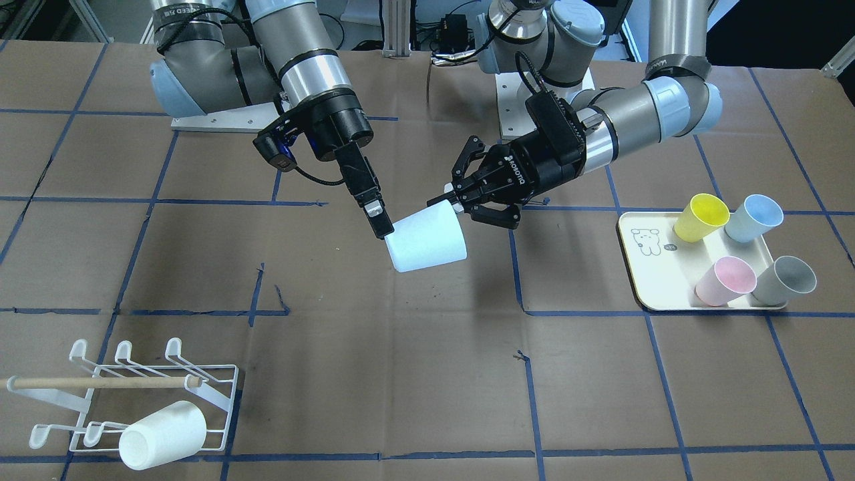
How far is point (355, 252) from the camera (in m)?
0.91
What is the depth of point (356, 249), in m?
0.91
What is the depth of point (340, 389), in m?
0.78
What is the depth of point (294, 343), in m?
0.82
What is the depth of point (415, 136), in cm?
107.3
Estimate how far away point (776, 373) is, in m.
0.83
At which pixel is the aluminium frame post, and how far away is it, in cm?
(396, 13), 109.0 cm
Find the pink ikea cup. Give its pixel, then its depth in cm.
(729, 278), 87.7 cm
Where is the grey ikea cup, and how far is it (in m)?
(782, 282), 0.853 m
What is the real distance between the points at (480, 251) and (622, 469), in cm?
44.1
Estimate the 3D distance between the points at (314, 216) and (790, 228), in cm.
100.2
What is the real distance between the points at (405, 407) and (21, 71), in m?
1.20
